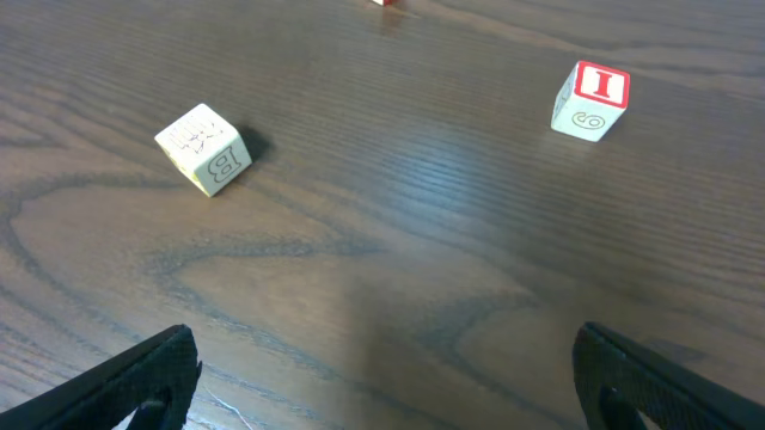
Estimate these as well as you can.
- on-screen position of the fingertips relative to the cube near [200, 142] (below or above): below
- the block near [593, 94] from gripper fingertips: 19.4 centimeters
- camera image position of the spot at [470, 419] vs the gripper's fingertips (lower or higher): lower
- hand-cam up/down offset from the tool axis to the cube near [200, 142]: 2.4 centimeters up
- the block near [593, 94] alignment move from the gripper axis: 11.7 centimeters to the right and 4.2 centimeters up
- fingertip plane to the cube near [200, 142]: 11.6 centimeters
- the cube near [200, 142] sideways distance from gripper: 8.9 centimeters to the left
